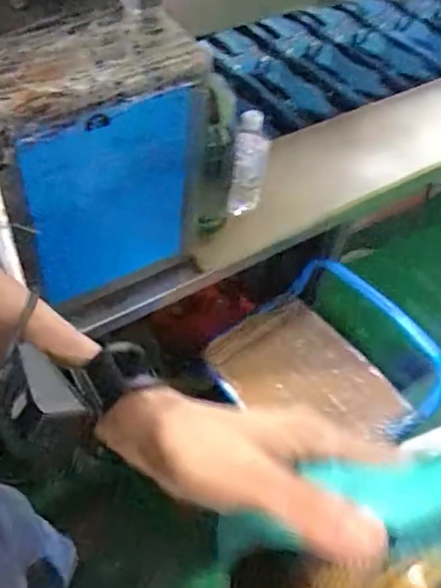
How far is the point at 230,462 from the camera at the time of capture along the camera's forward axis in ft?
0.881

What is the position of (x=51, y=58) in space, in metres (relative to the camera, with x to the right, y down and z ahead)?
(-0.212, -0.297, 0.657)

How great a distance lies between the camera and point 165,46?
2.273 feet

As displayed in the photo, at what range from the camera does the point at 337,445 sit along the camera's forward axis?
0.928 ft

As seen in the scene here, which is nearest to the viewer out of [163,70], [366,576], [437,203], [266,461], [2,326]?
[366,576]

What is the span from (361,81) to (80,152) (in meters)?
1.097

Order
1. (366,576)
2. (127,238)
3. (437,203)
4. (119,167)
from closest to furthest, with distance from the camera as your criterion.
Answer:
1. (366,576)
2. (119,167)
3. (127,238)
4. (437,203)

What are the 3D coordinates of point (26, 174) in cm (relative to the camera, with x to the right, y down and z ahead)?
(-24.1, -15.0, 66.2)

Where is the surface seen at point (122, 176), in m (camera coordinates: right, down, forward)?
(-0.144, -0.173, 0.785)

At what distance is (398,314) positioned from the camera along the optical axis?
1148mm

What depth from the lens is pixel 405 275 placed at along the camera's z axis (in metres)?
1.958

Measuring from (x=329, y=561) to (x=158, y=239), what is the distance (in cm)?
72.4

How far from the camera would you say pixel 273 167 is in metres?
1.251

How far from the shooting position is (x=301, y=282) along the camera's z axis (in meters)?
1.221

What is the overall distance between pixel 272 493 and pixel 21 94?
0.536 metres

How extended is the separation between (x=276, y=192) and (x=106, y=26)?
26.14 inches

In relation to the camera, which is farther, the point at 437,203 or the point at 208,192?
the point at 437,203

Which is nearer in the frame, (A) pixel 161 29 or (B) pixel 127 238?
(A) pixel 161 29

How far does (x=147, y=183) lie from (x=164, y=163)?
0.137 ft

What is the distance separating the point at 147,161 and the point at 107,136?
0.102 m

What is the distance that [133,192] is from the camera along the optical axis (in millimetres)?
829

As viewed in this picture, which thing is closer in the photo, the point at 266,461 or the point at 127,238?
the point at 266,461

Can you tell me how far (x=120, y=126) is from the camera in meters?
0.705
